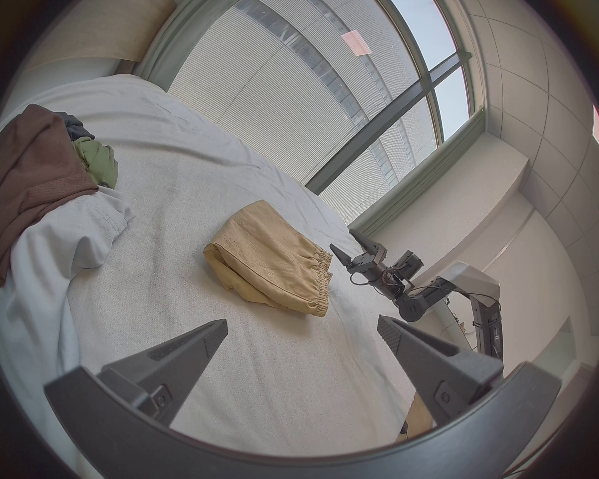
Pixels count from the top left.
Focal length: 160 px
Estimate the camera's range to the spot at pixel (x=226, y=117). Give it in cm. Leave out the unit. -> 85.4
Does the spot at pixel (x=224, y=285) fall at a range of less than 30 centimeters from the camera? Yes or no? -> yes
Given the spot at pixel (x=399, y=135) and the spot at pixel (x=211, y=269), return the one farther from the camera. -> spot at pixel (x=399, y=135)
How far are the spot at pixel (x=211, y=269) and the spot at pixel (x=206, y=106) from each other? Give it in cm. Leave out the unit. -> 112.3
